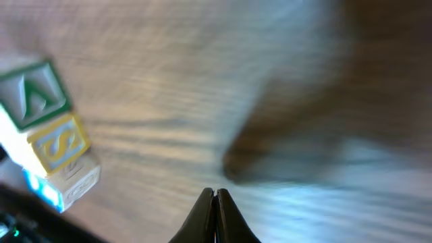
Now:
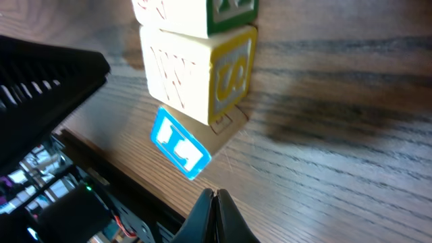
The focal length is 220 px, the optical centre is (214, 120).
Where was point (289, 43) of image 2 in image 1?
[93, 119]
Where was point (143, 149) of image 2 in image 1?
hidden
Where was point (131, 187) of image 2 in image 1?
[62, 224]
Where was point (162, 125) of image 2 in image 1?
[30, 177]
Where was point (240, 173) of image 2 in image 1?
[116, 199]
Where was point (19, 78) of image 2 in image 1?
out of view
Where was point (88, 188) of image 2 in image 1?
[17, 232]
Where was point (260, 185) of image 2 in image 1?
[129, 205]
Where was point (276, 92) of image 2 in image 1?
[103, 145]
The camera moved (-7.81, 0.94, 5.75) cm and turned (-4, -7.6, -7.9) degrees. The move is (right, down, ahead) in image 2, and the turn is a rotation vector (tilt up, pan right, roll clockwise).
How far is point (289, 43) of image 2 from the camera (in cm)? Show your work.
In image 1: (93, 119)
Lens distortion: small
With the camera's turn undone = (93, 119) rotated by (4, 7.6, 7.9) degrees = (130, 90)
Disparity in x = 130 - 289 = -159 px
Pixels from centre = 130 - 214 = -84 px
Depth = (focal length · move right - pixels from centre · move ahead) / disparity = (220 · (-7.81) - (-84) · 5.75) / (-159) = (-1718.2 - (-483)) / (-159) = -1235.2 / (-159) = 7.8 cm
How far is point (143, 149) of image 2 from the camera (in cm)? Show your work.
In image 1: hidden, so can't triangulate
Depth by eye ≈ 20.4 cm
